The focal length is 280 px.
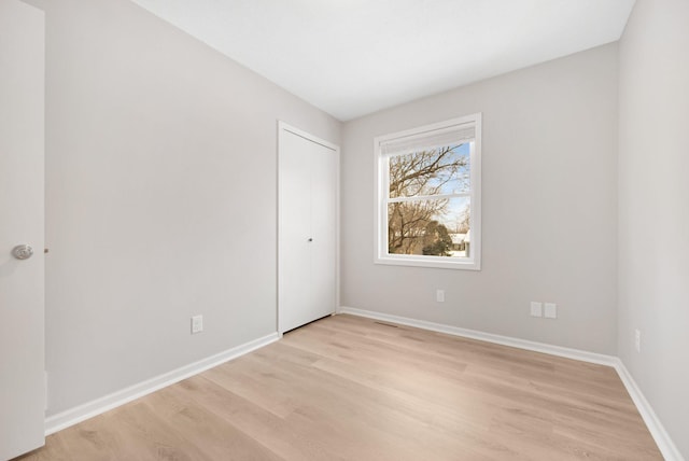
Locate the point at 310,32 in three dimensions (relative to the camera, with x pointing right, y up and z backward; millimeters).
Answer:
(-255, 1483, -2102)

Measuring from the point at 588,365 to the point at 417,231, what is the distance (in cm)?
185

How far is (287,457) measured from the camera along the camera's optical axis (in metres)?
1.30

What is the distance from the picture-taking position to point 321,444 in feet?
4.54

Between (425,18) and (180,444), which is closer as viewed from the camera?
(180,444)

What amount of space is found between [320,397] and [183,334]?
3.61 ft

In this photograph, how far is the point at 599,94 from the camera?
2.23 metres

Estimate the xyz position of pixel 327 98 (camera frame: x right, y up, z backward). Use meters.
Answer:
(-0.19, 1.47, -3.12)

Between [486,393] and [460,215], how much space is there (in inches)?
67.9

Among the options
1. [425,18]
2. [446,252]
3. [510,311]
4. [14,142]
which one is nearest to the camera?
[14,142]

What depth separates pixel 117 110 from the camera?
1726 mm

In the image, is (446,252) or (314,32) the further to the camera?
(446,252)

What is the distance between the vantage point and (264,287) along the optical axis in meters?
2.69

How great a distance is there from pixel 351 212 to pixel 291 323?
1.54m

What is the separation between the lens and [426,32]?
209cm

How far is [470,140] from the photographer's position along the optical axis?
2.85 meters

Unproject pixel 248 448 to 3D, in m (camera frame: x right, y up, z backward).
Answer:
(-0.47, -1.06, -1.36)

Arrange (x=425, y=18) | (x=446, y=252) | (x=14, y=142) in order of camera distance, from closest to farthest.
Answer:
(x=14, y=142) → (x=425, y=18) → (x=446, y=252)

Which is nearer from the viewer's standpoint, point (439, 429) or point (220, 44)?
point (439, 429)

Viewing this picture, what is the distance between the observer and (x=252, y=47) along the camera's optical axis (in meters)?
2.28

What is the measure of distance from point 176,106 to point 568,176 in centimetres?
313

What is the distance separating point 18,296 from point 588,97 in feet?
12.7

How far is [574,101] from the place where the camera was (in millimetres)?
2314
